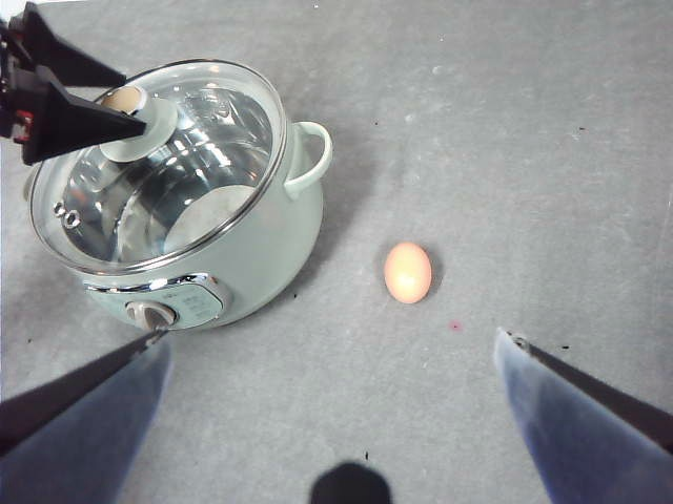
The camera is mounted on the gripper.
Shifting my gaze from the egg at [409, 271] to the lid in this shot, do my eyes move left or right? Left.
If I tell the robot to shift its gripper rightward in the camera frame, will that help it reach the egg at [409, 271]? Yes.
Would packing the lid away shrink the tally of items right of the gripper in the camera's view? No.
